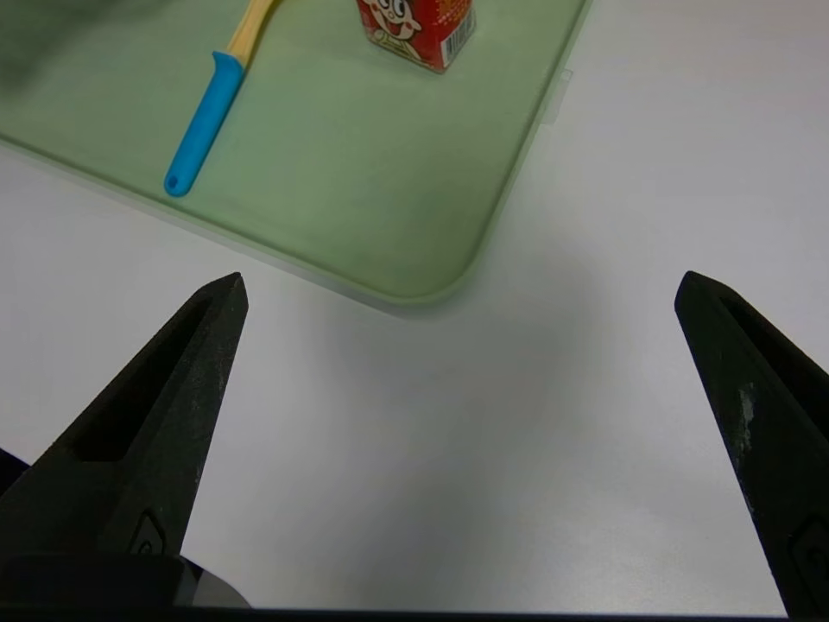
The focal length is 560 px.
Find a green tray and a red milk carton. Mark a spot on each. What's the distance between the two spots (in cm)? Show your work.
Green tray: at (355, 180), depth ≈ 27.6 cm
Red milk carton: at (416, 27), depth ≈ 25.2 cm
Difference across the image ≈ 7.0 cm
Depth difference = 27.6 - 25.2 = 2.4 cm
Straight-line distance = √(difference across the image² + depth difference²) = √(7.0² + 2.4²) = 7.4 cm
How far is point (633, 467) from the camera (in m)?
0.229
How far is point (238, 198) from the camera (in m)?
0.285
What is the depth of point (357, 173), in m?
0.276
